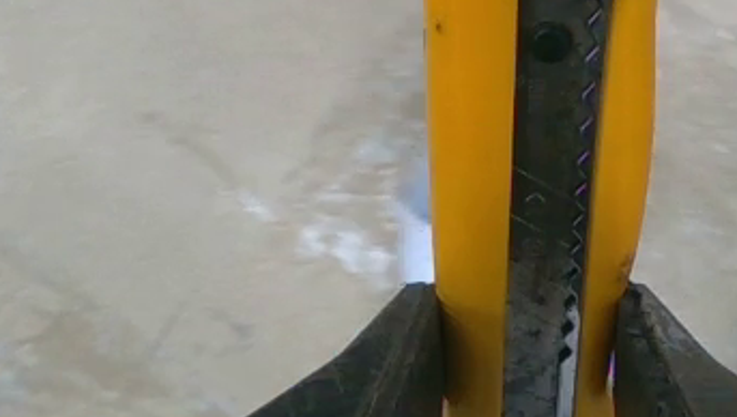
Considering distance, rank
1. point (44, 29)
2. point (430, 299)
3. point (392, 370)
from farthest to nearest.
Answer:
point (44, 29) > point (430, 299) > point (392, 370)

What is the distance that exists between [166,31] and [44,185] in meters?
0.057

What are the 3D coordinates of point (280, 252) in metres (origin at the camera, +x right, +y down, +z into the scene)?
(-0.024, 0.012, 0.279)

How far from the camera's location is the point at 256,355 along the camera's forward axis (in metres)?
0.291

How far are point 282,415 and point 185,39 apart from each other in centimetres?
18.6

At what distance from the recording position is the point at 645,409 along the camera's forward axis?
9.5 cm

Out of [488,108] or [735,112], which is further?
[735,112]

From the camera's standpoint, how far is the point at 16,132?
10.91 inches

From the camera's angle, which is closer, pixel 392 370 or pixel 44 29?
pixel 392 370

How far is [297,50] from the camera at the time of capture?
10.23 inches

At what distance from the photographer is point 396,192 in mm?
269

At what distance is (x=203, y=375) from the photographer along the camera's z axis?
0.966ft

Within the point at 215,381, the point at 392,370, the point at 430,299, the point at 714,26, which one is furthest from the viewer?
the point at 215,381

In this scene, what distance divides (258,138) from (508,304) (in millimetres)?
155

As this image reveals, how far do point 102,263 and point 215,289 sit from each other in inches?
1.29

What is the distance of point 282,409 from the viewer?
9.6cm

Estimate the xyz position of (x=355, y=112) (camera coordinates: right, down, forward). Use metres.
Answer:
(-0.003, -0.027, 0.263)

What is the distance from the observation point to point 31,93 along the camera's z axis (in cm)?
27.3

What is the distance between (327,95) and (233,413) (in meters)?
0.103

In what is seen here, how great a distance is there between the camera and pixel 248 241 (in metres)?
0.279

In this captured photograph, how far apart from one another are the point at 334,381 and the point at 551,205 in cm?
3.5

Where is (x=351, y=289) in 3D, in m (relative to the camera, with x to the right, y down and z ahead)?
(-0.004, 0.023, 0.280)

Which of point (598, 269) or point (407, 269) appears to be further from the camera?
point (407, 269)
